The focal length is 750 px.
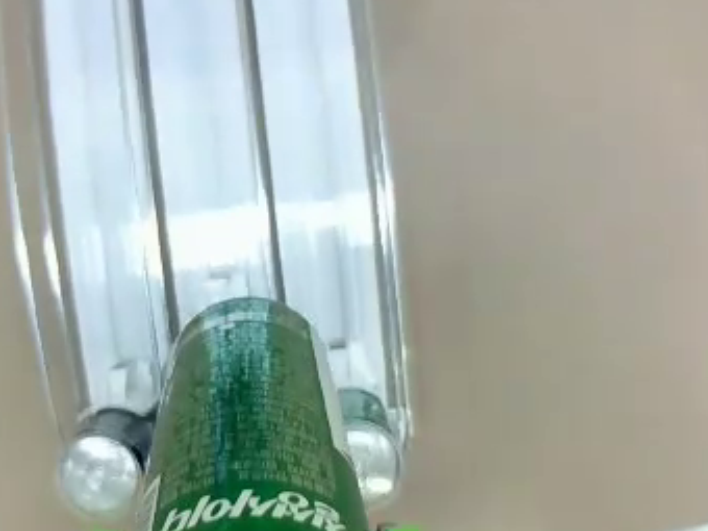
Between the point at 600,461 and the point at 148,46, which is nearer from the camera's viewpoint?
the point at 148,46

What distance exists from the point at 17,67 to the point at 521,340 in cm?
41.2

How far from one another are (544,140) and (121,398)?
1.147ft

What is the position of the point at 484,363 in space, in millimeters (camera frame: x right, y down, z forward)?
(94, 69, 537)

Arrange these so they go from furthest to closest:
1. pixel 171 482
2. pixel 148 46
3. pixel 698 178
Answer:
1. pixel 698 178
2. pixel 148 46
3. pixel 171 482

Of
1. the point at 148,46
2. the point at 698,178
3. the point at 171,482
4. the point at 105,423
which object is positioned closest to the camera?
the point at 171,482

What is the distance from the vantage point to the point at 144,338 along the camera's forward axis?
0.51 metres

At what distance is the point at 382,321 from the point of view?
0.53 m

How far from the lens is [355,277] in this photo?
1.696 ft

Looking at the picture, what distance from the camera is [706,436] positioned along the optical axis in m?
0.56

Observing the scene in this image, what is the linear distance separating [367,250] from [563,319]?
0.15 meters

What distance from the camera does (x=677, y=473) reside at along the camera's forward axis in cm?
55.7

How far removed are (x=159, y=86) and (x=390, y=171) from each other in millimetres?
169

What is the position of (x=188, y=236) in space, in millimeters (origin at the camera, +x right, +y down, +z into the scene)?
(-112, -21, 508)

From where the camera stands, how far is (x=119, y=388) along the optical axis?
1.667 ft

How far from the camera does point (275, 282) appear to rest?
51.4cm

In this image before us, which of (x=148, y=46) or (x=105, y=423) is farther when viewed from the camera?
(x=148, y=46)

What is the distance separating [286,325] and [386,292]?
12.88 inches

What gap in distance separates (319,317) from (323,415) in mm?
356

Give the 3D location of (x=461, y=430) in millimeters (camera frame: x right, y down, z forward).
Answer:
(79, 118, 540)

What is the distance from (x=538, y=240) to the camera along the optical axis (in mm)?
532

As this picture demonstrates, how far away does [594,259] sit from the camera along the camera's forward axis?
0.54 m
